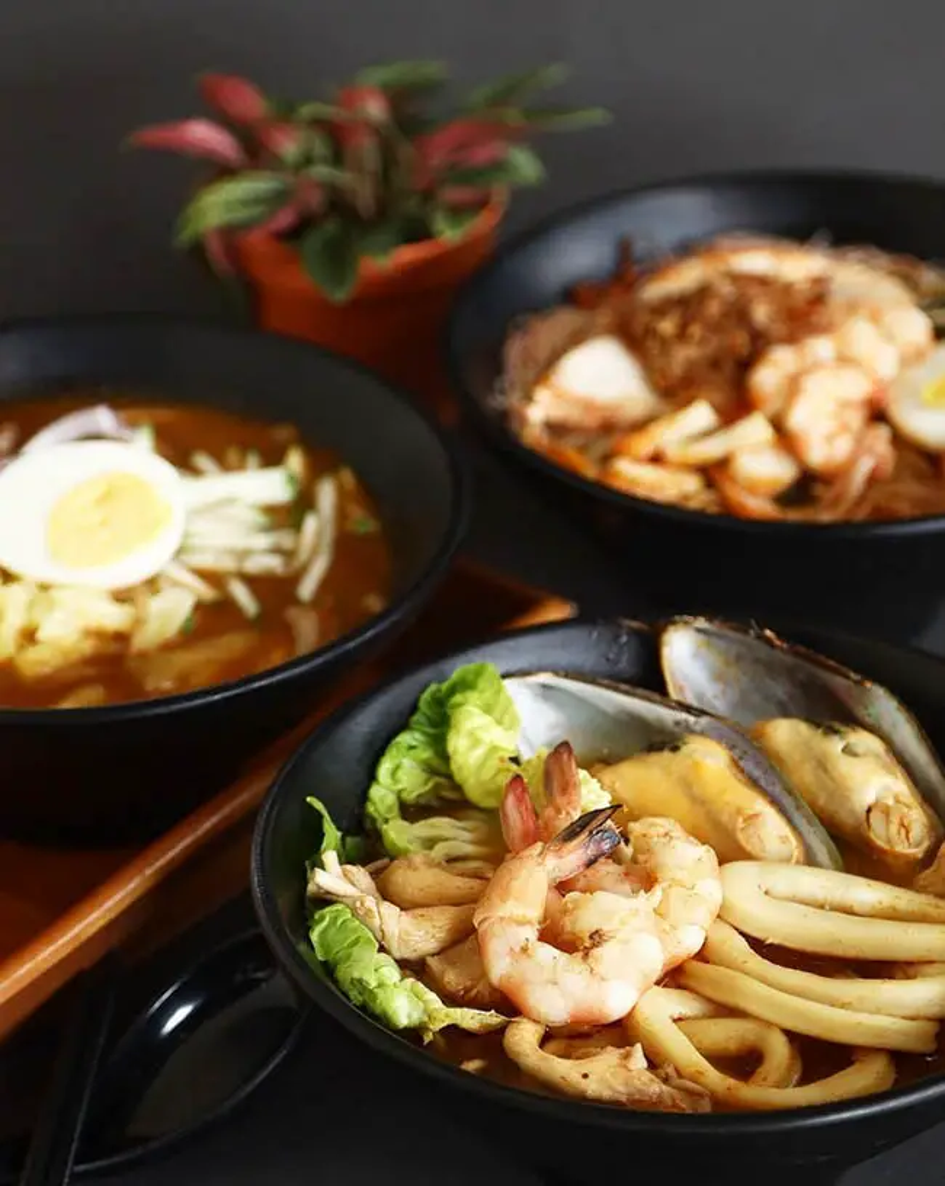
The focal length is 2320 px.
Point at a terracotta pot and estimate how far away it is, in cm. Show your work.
Position in the image: (374, 304)
Endpoints: (255, 301), (452, 295)
Size in pixels = √((452 - 255)² + (301 - 295)²) = 197 px
True size ≈ 7.0 cm
Depth = focal length × true size / size in pixels = 2320 × 7.0 / 197 = 82.4 cm
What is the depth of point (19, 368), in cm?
73.7
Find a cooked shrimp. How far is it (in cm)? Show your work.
Position in the image: (547, 965)
Endpoints: (538, 843), (593, 1023)
Size in pixels = √((593 - 538)² + (1023 - 843)²) = 188 px
True size ≈ 4.0 cm
Depth = focal length × true size / size in pixels = 2320 × 4.0 / 188 = 49.4 cm
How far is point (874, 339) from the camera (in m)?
0.731
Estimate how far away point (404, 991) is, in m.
0.498
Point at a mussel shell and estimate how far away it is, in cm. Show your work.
Position in the image: (641, 730)
Endpoints: (508, 678), (839, 858)
Size in pixels = √((839 - 508)² + (858 - 678)²) = 377 px
True size ≈ 9.3 cm
Depth = focal length × true size / size in pixels = 2320 × 9.3 / 377 = 57.2 cm
